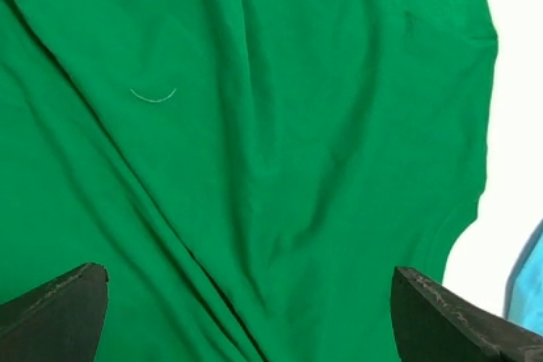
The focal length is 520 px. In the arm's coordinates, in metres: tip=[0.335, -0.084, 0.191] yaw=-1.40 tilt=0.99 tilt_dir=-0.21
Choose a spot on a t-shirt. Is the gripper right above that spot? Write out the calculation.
T-shirt: at (219, 101)
Going straight down, the gripper lands at: (114, 248)
Offset right in the image ≈ 0.061 m
Offset up in the image ≈ 0.089 m
Image right, in the arm's axes = (cos(yaw), sin(yaw)) = (cos(-1.40), sin(-1.40)) = (0.170, -0.985)
Image up, in the arm's axes = (-sin(yaw), cos(yaw)) = (0.985, 0.170)
Move = offset right * image right + offset up * image up = 0.061 * (0.170, -0.985) + 0.089 * (0.985, 0.170) = (0.098, -0.045) m
New position = tip + move = (0.335, -0.084) + (0.098, -0.045) = (0.433, -0.129) m
Distance to move = sqrt(0.098^2 + (-0.045)^2) = 0.108 m
Lined up (within 0.02 m)? 0.108 >= 0.02, so no
